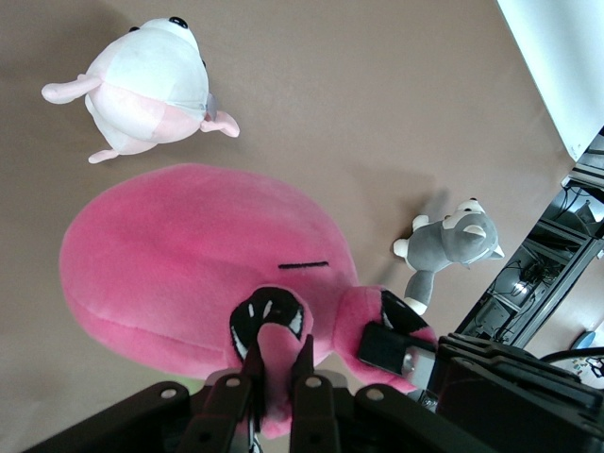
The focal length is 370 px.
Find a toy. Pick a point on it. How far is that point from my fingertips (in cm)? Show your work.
Where the fingertips would meet: at (282, 368), depth ≈ 16.4 cm
Toy: at (190, 255), depth ≈ 18.9 cm
Ahead = object depth − fingertip depth = 18.9 − 16.4 = 2.5 cm
Right of the fingertips ≈ -4.9 cm
Down from the fingertips ≈ -4.9 cm
Total distance = √(ahead² + right² + down²) = √(2.5² + (-4.9)² + (-4.9)²) = 7.4 cm
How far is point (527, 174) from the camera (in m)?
0.969
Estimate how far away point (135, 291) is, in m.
0.182
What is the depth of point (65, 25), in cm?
38.2
